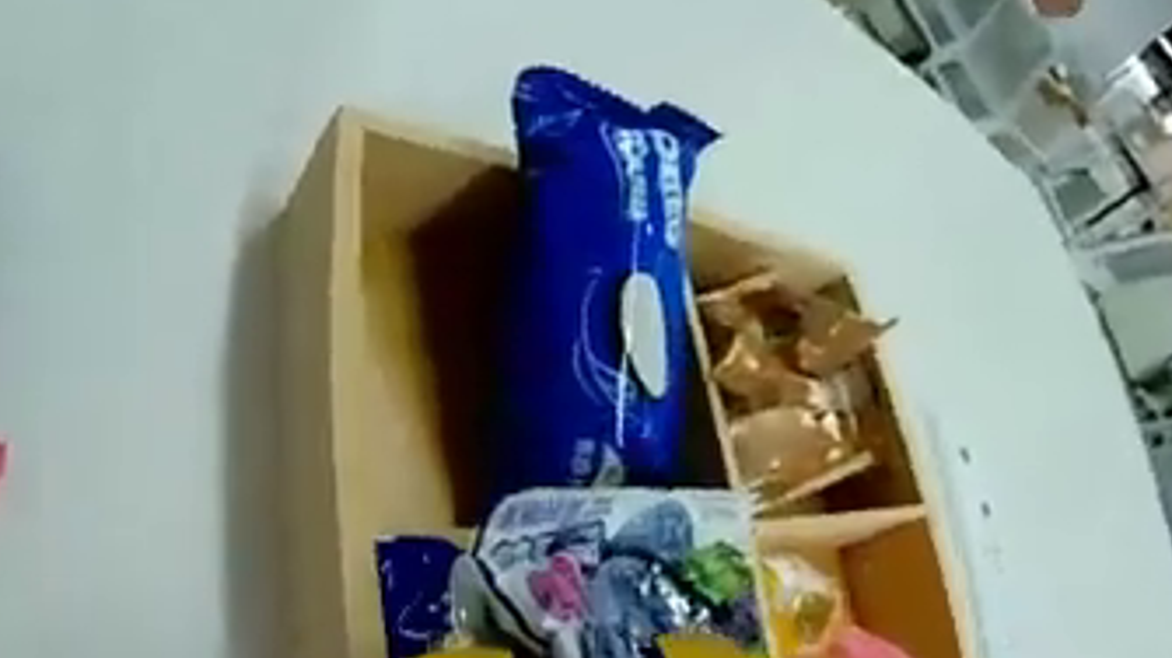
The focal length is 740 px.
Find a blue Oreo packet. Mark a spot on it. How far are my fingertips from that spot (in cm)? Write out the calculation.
Where the fingertips would meet: pixel (650, 609), depth ≈ 12.8 cm
Blue Oreo packet: pixel (599, 365), depth ≈ 16.4 cm
Ahead = object depth - fingertip depth = 16.4 - 12.8 = 3.6 cm
Right of the fingertips ≈ -0.9 cm
Down from the fingertips ≈ -4.3 cm
Distance = √(ahead² + right² + down²) = √(3.6² + (-0.9)² + (-4.3)²) = 5.7 cm
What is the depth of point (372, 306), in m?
0.191
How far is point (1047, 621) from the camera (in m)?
0.346
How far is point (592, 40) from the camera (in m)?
0.340
